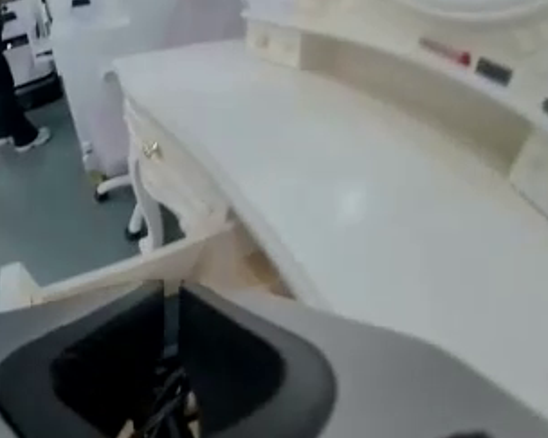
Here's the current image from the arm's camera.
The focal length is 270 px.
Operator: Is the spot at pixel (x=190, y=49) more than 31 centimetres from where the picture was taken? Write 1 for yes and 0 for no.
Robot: 1
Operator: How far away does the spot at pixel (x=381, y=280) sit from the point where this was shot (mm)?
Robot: It's roughly 219 millimetres from the lens.
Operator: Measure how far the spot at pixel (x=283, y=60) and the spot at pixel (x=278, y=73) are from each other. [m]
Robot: Best guess: 0.042 metres.
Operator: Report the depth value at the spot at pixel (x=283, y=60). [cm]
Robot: Around 49.1 centimetres.
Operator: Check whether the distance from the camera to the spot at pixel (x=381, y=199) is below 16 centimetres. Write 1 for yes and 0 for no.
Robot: 0
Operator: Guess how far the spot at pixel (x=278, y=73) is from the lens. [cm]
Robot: Roughly 47.5 centimetres.
